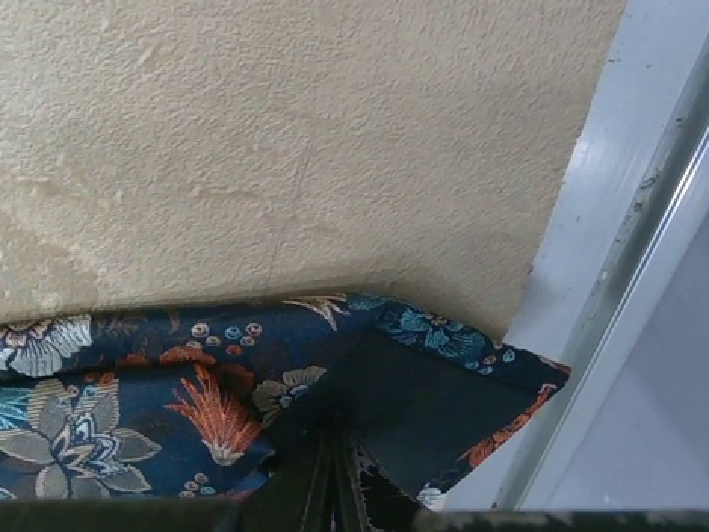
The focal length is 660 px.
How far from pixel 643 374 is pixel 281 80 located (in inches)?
5.18

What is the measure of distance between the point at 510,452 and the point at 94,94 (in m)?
0.157

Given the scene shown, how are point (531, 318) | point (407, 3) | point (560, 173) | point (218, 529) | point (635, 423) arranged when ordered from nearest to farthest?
point (218, 529) → point (407, 3) → point (560, 173) → point (531, 318) → point (635, 423)

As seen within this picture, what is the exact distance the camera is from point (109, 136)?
10.2 centimetres

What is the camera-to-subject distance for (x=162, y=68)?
3.78 inches

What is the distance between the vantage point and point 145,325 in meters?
0.119

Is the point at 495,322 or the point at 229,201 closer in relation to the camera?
the point at 229,201

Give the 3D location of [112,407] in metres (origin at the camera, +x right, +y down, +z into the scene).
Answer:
(-0.045, 0.026, 0.120)

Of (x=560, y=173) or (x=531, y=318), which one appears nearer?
(x=560, y=173)

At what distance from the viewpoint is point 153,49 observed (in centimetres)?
9.4

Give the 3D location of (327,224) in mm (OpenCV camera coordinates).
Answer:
(-5, -7, 116)

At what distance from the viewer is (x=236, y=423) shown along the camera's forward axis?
124 millimetres

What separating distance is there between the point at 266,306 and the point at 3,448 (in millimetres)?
57

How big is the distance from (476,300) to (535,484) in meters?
0.108

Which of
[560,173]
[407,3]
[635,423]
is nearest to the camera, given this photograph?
[407,3]

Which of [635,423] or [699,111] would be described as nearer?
[699,111]

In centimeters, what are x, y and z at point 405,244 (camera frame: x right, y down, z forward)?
(0.9, -0.4, 12.0)

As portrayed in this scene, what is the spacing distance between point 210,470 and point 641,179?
0.108 meters

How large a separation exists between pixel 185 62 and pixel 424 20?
0.117 feet

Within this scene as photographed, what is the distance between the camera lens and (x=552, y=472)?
0.208 m

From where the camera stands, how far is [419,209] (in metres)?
0.116

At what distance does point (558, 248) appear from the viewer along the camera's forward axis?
0.487ft

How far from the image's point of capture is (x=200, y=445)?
125 mm
